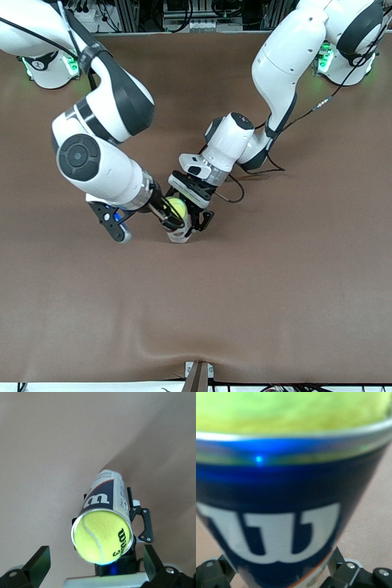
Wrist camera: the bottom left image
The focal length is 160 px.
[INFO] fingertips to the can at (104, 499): 6 centimetres
